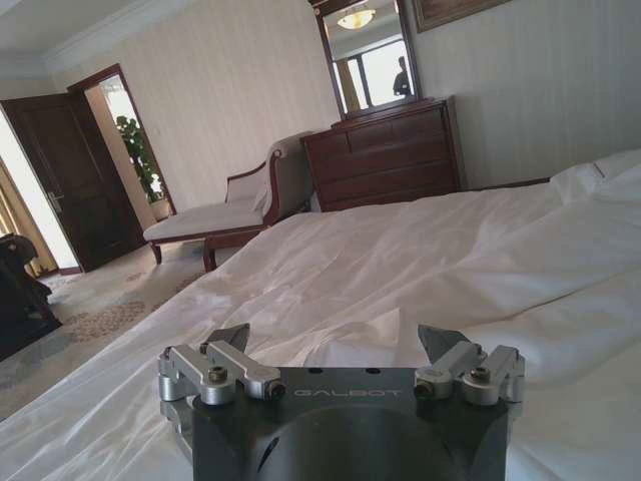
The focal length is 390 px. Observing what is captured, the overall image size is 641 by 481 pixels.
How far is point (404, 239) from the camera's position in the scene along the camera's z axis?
111.4cm

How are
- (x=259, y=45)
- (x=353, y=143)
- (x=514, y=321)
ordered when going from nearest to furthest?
(x=514, y=321) < (x=353, y=143) < (x=259, y=45)

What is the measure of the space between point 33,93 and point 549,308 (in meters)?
5.490

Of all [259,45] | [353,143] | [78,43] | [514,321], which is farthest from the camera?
[78,43]

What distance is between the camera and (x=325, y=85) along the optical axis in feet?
11.112

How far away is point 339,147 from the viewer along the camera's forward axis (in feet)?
10.046

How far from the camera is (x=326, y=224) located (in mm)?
1464

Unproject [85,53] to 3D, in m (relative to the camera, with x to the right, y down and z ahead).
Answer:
(-2.546, -2.097, 4.288)

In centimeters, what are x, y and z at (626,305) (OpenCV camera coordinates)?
(32.1, 6.4, 40.3)

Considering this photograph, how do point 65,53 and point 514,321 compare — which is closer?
point 514,321

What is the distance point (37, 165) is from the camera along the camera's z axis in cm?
423.5

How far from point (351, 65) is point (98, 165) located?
336.6 cm

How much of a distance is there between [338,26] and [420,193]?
1.500 meters

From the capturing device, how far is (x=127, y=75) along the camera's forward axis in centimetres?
417.8

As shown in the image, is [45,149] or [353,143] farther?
[45,149]

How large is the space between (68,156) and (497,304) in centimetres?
518.2

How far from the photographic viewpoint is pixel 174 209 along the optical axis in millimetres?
4660

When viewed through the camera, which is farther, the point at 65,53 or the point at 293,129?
the point at 65,53

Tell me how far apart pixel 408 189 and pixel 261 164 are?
1564mm

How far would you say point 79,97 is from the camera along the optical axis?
459.6 cm

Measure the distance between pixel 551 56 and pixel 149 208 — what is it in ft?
16.052

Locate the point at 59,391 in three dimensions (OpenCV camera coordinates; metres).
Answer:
(-0.542, 0.313, 0.820)

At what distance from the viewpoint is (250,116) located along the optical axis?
3785 millimetres
